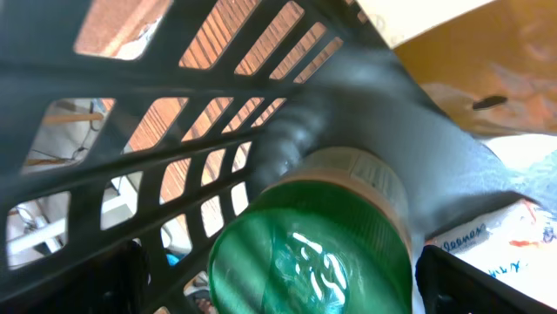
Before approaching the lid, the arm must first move 1 centimeter right and 1 centimeter up.
